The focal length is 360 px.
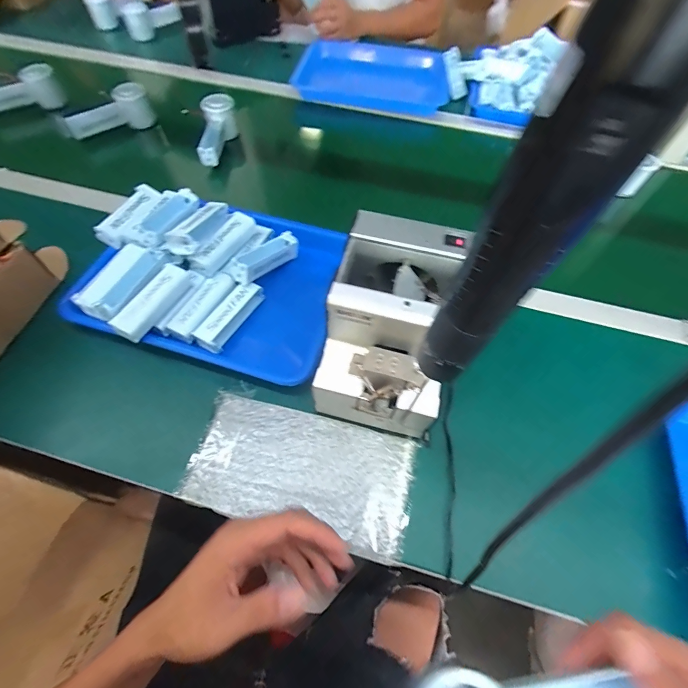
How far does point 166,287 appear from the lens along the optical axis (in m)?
0.43

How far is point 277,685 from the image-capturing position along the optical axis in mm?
423

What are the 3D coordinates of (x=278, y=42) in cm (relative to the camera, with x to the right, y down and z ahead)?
(-16.9, -78.0, 91.8)

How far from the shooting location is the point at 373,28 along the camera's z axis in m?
1.01

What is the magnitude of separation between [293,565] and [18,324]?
1.527ft

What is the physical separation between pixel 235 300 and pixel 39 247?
0.31m

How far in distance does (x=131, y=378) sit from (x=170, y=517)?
276mm

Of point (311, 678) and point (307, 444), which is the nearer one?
point (307, 444)

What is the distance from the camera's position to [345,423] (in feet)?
1.33

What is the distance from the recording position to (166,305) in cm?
43.4

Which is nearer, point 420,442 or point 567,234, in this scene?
point 567,234

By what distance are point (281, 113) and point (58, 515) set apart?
1088 mm

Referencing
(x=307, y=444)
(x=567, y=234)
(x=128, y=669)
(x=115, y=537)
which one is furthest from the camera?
(x=115, y=537)

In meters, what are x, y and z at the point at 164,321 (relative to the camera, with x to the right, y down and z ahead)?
(-0.220, -0.027, 0.436)

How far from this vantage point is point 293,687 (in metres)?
0.43

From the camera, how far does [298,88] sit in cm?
79.4

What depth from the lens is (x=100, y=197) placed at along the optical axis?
620 mm

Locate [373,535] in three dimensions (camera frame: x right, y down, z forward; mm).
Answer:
(29, 188, 348)

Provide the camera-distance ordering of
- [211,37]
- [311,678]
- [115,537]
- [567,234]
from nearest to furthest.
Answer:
1. [567,234]
2. [311,678]
3. [115,537]
4. [211,37]

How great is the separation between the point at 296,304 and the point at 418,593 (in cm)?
47.2

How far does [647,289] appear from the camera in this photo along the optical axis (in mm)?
918

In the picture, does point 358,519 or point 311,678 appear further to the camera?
point 311,678
